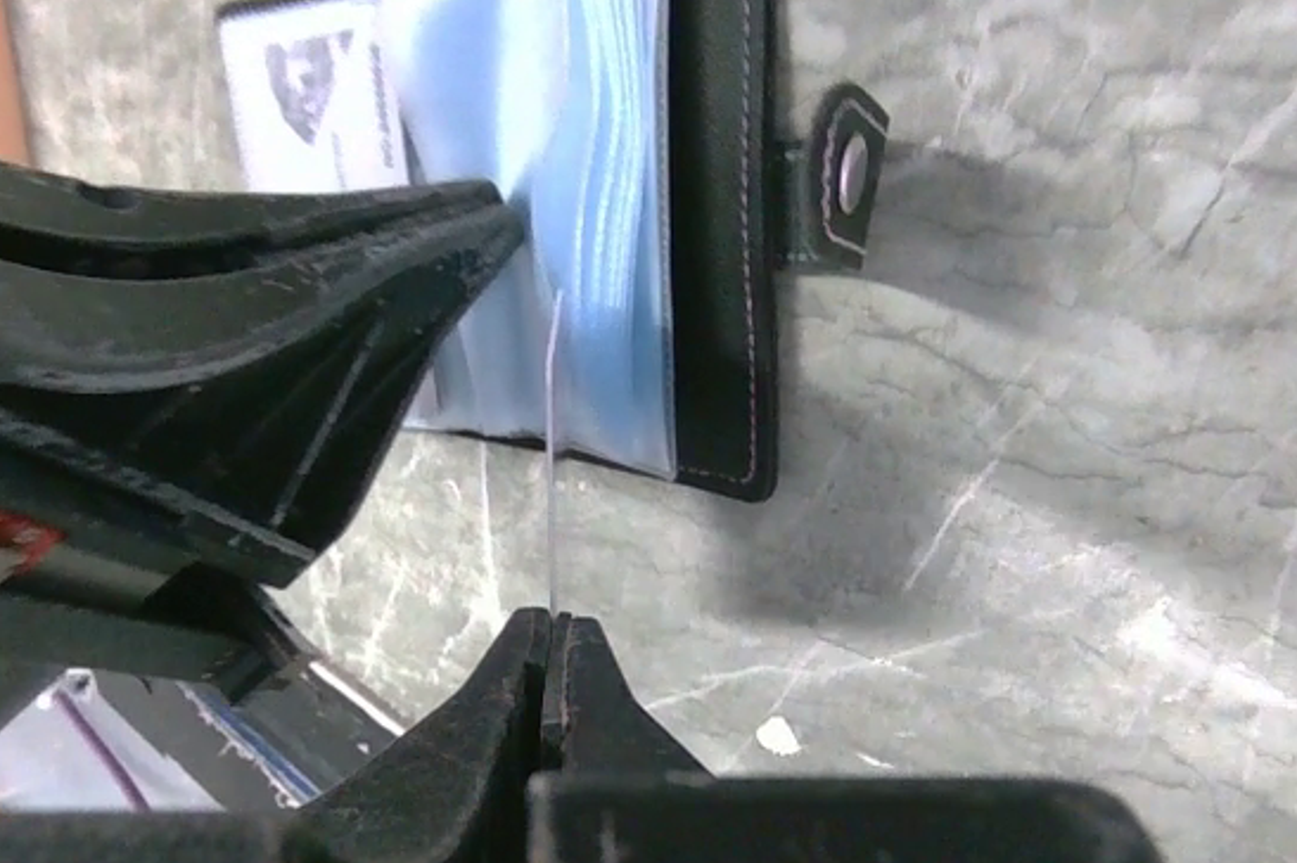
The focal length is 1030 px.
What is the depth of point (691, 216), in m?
0.18
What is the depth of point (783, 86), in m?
0.17
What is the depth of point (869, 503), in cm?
18.4
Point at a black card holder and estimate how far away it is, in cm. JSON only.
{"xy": [771, 195], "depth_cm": 17.3}
